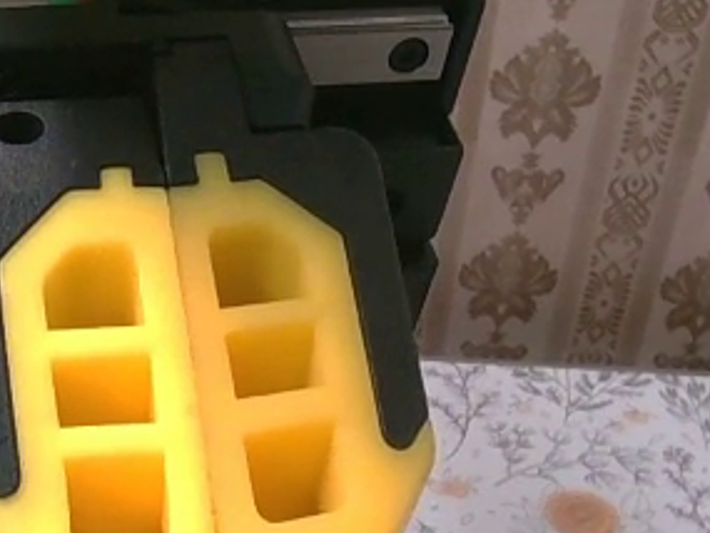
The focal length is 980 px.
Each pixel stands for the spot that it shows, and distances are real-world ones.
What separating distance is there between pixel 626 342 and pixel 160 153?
666 millimetres

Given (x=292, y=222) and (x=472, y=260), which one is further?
(x=472, y=260)

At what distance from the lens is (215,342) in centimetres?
10.5

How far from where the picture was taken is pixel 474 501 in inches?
20.68

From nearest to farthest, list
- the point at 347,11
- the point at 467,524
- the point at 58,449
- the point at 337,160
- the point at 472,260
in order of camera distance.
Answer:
the point at 58,449 → the point at 337,160 → the point at 347,11 → the point at 467,524 → the point at 472,260

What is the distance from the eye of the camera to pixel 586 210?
2.273 feet

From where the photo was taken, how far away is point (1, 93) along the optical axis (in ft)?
0.399

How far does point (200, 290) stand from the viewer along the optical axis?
108 mm

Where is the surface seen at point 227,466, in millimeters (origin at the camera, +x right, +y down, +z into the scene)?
(-13, 21, 100)

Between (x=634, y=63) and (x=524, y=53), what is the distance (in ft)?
0.224

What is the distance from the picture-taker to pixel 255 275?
0.386ft

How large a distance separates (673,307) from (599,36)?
208 mm

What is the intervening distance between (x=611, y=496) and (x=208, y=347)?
0.477 metres

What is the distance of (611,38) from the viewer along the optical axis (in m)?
0.641

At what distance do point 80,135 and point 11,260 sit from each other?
0.020 metres

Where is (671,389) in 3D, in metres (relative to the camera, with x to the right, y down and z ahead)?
(0.199, 0.080, 0.641)

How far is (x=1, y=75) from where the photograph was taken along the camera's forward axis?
0.395 ft

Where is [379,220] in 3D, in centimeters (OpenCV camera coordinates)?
(0.3, -0.5, 11.8)

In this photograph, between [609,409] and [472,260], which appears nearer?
[609,409]

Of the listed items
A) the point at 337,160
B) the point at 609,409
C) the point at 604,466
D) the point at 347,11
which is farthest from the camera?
the point at 609,409

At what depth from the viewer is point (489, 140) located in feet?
2.190

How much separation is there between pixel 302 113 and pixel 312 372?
3.3cm
